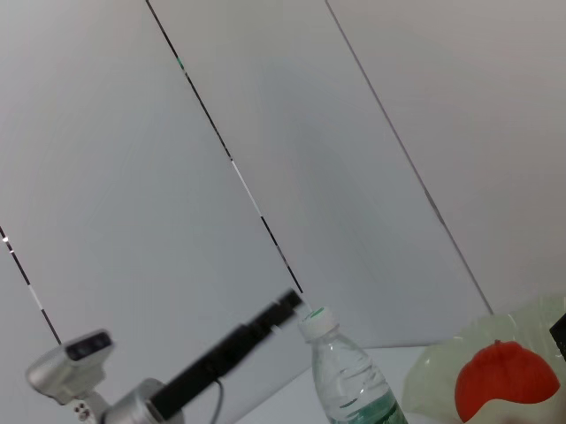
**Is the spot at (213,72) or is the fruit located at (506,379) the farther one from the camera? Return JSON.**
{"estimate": "spot at (213,72)"}

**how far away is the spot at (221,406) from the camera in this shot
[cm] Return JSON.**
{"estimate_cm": 91.8}

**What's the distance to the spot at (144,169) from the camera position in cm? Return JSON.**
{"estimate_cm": 93.1}

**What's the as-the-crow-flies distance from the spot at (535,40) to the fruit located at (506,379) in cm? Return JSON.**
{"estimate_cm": 30.0}

